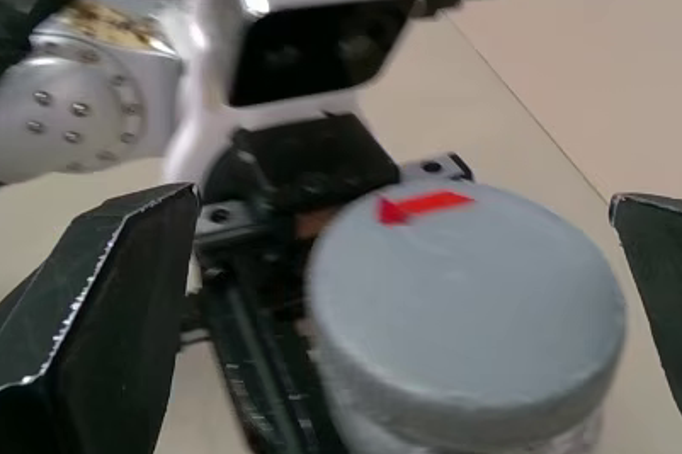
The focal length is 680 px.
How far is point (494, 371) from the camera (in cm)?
8.8
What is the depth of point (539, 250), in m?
0.102
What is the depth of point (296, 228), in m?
0.163
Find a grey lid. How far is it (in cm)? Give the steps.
Location: (470, 322)
Edges: (309, 304), (623, 328)
Size in the image = √((623 - 309)² + (328 - 304)²) = 315 px
Physical size ≈ 4.5 cm
Depth = focal length · physical size / size in the image = 680 · 4.5 / 315 = 9.7 cm
